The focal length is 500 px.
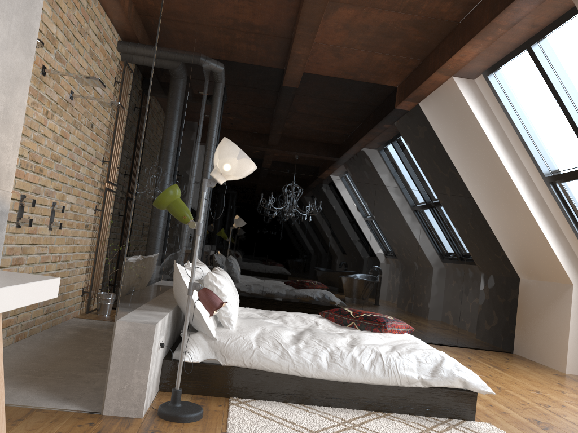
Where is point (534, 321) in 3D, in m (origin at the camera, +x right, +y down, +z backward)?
(3.10, 1.33, -6.31)

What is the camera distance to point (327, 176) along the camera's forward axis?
660 cm

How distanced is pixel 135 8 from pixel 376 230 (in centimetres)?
391

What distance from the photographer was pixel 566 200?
17.7 feet

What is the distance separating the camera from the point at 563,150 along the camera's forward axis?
508 cm

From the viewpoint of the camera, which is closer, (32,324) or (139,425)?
(139,425)

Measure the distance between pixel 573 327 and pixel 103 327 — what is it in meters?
5.11

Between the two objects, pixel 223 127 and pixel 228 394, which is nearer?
pixel 228 394

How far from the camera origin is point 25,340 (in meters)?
4.06

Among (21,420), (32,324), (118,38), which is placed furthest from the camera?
(118,38)

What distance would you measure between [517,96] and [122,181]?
4725mm

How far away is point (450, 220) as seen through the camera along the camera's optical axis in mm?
6724

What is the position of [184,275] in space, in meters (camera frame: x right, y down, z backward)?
(-0.68, 0.39, -3.26)

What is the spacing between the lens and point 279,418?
2909 mm

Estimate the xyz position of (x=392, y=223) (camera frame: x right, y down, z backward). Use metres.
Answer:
(1.37, 0.09, -6.65)

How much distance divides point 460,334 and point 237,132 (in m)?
3.97

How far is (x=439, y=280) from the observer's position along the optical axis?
6.66 m

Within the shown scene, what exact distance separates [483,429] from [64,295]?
3904mm

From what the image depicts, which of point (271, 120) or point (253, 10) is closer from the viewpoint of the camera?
point (253, 10)

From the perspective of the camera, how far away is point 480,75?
557 centimetres

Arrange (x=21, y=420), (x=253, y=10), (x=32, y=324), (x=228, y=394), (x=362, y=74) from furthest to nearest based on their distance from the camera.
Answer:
(x=362, y=74) → (x=253, y=10) → (x=32, y=324) → (x=228, y=394) → (x=21, y=420)

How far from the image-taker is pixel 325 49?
584 cm

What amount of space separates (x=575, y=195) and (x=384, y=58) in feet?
8.46
